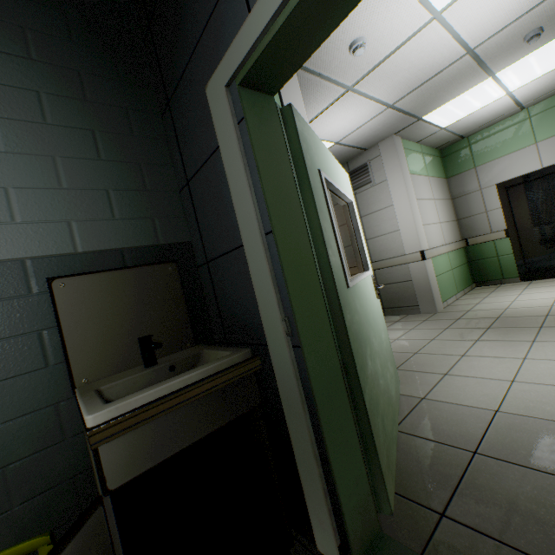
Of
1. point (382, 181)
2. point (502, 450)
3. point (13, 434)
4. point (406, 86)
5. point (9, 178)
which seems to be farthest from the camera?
point (382, 181)

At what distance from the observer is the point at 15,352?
118 cm

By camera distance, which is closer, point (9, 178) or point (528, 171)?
point (9, 178)

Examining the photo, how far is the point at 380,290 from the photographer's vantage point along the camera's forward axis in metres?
5.73

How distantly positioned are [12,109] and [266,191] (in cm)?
129

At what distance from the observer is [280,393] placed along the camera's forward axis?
1.27 metres

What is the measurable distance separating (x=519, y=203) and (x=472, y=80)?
10.4 ft

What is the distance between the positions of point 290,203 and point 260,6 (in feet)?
2.20

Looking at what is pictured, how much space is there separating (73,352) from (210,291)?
2.35 feet

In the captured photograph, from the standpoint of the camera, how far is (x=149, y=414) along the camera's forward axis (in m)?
0.88

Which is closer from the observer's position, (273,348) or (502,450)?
(273,348)

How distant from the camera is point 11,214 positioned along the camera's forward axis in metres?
1.25

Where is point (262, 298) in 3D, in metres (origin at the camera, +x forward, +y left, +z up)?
(1.25, 0.07, -0.10)

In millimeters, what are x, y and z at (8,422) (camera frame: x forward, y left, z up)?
(1138, 1104, -596)

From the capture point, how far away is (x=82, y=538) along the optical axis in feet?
2.44

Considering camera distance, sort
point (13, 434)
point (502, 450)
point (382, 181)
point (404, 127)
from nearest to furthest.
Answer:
1. point (13, 434)
2. point (502, 450)
3. point (404, 127)
4. point (382, 181)

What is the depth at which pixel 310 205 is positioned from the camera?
1.34 metres

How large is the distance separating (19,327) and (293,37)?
160cm

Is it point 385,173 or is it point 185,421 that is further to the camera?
point 385,173

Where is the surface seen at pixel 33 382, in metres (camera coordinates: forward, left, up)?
(1.20, 1.06, -0.46)

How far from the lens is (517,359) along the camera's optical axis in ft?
8.44

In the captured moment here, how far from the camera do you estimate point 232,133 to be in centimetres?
120

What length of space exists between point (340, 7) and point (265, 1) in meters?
0.25
